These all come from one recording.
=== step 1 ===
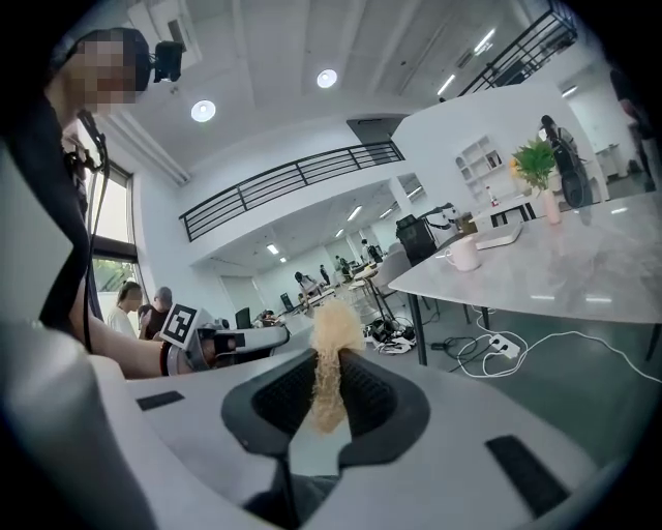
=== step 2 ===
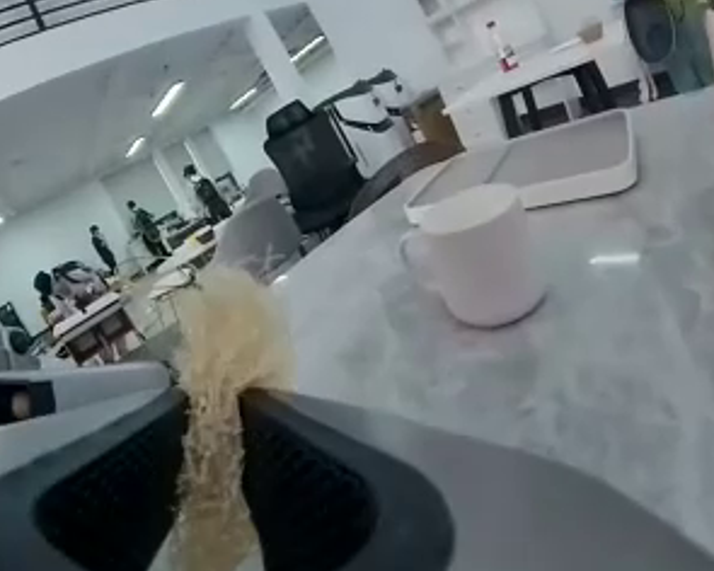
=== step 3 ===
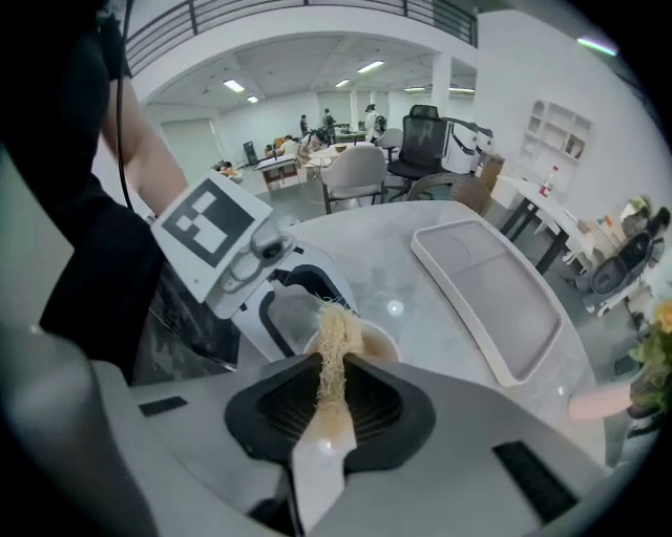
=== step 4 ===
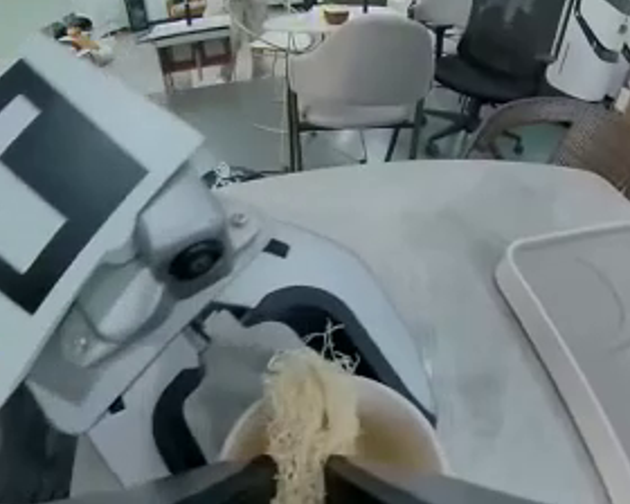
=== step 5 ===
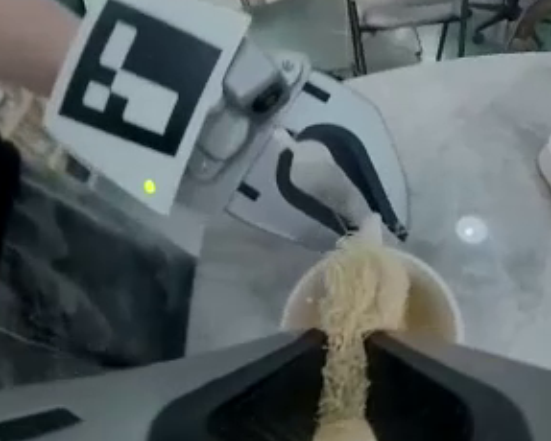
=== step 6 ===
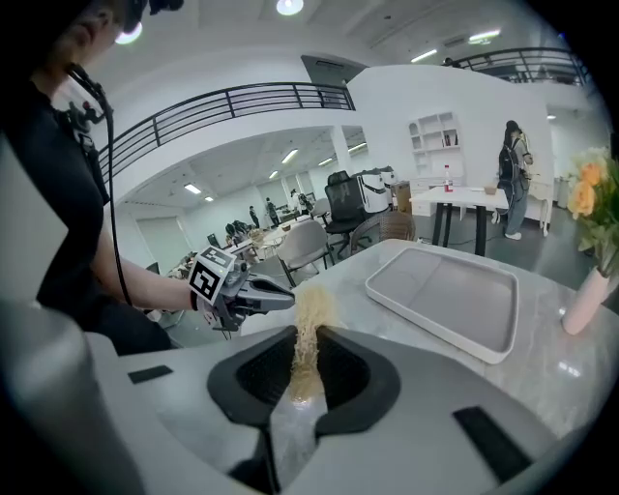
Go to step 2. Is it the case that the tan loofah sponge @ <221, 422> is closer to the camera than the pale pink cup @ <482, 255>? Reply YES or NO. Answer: YES
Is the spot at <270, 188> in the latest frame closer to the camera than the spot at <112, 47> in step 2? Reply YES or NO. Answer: NO
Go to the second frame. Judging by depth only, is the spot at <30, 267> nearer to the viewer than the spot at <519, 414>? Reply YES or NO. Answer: NO
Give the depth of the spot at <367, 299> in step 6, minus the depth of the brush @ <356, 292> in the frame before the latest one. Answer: 0.22 m
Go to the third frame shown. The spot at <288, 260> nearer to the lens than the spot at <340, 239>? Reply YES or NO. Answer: YES
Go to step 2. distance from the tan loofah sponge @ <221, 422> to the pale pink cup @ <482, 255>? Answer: 0.23 m
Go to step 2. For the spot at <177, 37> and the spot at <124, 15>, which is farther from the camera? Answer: the spot at <177, 37>
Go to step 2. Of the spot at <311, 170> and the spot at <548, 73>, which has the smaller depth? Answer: the spot at <548, 73>
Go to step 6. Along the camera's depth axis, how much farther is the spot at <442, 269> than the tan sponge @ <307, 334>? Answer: 0.19 m
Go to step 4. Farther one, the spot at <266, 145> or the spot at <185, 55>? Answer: the spot at <185, 55>
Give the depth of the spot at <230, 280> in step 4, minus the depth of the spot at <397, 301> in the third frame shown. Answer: -0.12 m
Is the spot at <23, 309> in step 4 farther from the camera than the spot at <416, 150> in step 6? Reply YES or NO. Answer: NO
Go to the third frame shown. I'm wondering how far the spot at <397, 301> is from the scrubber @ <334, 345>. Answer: 0.17 m
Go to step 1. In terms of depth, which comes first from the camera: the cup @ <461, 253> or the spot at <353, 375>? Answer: the spot at <353, 375>
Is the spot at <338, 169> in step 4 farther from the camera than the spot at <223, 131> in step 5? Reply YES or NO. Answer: YES
